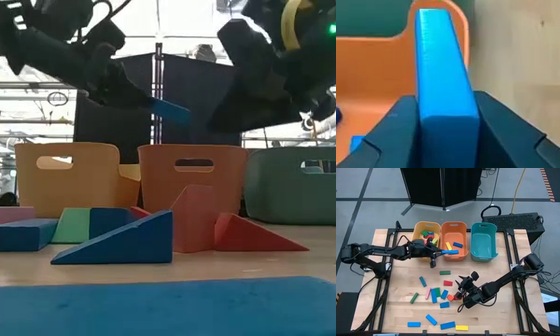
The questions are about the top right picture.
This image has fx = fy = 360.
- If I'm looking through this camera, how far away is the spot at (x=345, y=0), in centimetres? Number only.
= 29.8
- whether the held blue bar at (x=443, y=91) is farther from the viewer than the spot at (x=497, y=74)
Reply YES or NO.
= NO
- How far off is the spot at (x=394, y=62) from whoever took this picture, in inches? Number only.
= 12.0
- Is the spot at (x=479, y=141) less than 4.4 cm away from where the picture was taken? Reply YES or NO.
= NO
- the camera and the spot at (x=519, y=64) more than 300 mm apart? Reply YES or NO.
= YES
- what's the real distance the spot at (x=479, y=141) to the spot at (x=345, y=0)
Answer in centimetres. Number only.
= 24.6
